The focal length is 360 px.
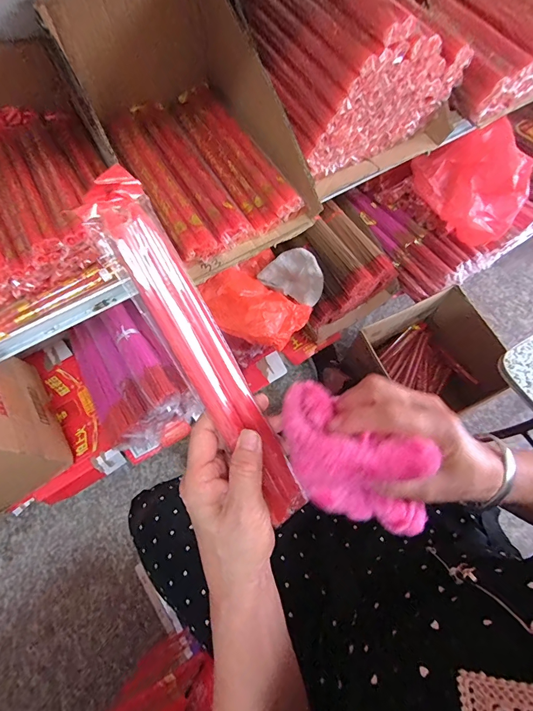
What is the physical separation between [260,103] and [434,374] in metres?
0.935

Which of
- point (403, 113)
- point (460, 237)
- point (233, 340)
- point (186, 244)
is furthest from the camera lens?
point (460, 237)

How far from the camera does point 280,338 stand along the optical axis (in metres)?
0.899

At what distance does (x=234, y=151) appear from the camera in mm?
632

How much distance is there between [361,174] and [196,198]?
1.022 ft

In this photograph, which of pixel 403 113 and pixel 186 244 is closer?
pixel 186 244

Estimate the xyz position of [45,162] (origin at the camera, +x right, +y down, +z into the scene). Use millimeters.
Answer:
(-338, -296, 555)

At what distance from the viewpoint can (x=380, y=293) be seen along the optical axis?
1136 mm

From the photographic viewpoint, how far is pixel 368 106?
565 millimetres

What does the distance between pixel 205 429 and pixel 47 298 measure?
1.396 feet

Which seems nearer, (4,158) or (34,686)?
(4,158)

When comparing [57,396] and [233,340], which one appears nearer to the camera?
[233,340]

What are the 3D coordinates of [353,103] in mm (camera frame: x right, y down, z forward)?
(129, -376, 541)

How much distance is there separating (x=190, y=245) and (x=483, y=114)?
64.3 cm

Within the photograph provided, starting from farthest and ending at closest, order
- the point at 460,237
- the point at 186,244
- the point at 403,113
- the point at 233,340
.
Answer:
the point at 460,237 → the point at 233,340 → the point at 403,113 → the point at 186,244

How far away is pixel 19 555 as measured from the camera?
3.669ft

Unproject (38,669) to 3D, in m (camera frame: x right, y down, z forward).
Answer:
(-0.650, 0.892, 1.032)

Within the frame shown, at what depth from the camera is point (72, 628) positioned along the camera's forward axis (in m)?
1.056

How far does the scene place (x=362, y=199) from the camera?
3.752ft

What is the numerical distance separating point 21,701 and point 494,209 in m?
1.931

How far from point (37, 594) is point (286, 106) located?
141.3 cm

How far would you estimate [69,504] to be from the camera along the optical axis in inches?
44.56

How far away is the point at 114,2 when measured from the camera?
1.807 feet
